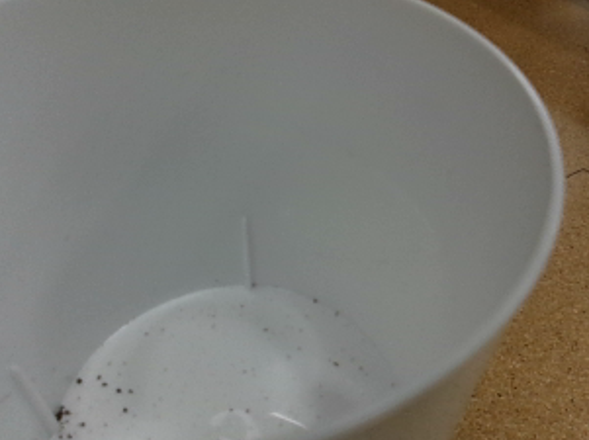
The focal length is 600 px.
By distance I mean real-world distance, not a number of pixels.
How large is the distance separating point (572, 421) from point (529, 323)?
53mm

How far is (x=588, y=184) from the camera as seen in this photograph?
38.5 centimetres

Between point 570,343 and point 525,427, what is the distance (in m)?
0.06

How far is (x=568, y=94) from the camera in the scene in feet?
1.54

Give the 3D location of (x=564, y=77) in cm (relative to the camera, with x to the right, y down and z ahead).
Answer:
(22.3, -11.8, 49.1)

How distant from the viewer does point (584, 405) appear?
0.27 metres

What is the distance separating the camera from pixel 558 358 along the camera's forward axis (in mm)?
284

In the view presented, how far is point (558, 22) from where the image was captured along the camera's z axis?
0.57 metres

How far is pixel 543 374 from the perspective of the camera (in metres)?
0.28

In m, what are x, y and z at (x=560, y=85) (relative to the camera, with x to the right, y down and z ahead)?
(0.215, -0.109, 0.480)

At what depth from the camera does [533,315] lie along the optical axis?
303mm

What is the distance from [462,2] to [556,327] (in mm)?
405

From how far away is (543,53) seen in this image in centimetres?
52.2

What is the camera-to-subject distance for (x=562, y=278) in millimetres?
323

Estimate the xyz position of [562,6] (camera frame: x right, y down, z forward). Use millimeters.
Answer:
(270, -215, 600)
